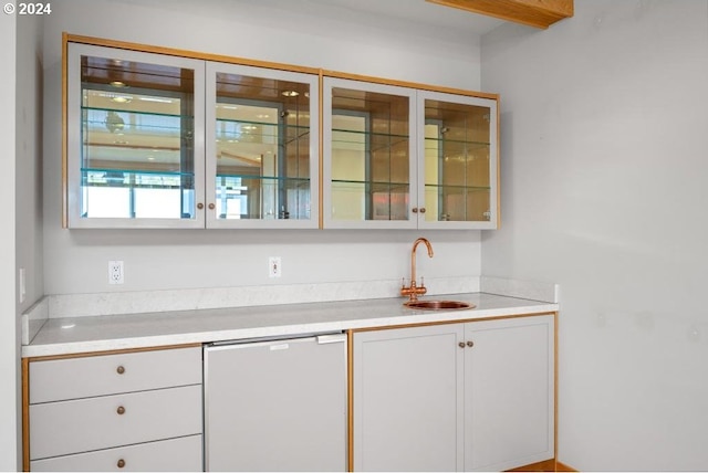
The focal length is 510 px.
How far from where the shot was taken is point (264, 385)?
81.6 inches

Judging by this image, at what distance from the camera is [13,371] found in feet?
5.36

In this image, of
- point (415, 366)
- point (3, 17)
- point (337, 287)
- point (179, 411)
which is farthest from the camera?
point (337, 287)

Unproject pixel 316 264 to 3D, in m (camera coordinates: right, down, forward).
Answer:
(-0.21, 0.16, 2.83)

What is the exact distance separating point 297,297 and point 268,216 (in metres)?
0.54

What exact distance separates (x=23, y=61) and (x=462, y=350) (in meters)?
2.17

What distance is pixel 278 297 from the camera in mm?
2697

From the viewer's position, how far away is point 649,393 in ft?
7.50

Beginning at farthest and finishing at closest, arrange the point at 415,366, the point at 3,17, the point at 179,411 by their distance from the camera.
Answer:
1. the point at 415,366
2. the point at 179,411
3. the point at 3,17

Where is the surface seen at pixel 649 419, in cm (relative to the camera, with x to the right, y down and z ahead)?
(133, 82, 229)

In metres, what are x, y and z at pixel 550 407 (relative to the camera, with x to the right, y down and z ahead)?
(1.05, 0.91, 2.71)

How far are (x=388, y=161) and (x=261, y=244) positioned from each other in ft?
2.66

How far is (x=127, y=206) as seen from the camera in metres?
2.18

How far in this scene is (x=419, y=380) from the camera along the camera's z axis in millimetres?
2375

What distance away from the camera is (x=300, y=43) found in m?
2.79

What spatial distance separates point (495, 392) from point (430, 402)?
379 mm

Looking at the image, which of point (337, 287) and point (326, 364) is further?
point (337, 287)

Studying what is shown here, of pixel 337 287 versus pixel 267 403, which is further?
pixel 337 287

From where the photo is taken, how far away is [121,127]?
7.18 ft

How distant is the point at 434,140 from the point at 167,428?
1.93 metres

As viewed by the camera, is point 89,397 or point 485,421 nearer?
point 89,397

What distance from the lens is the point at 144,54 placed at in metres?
2.17

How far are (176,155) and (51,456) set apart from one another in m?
1.26
